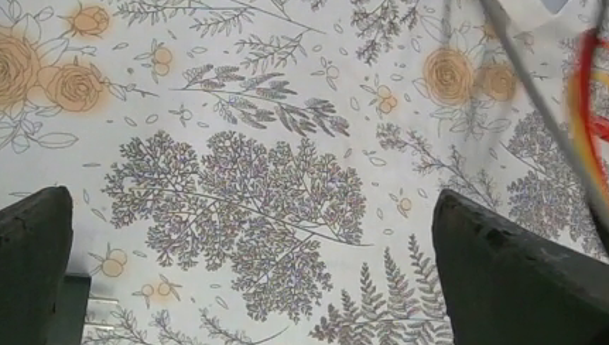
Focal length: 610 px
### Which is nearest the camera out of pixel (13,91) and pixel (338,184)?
pixel (13,91)

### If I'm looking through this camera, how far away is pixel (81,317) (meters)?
0.291

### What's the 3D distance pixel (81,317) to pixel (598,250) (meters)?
0.347

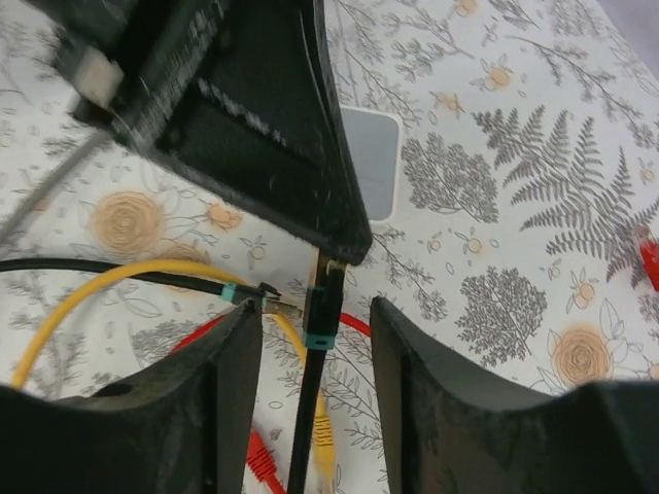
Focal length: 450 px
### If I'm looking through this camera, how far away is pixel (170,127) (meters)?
0.116

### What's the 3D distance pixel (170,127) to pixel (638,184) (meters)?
0.324

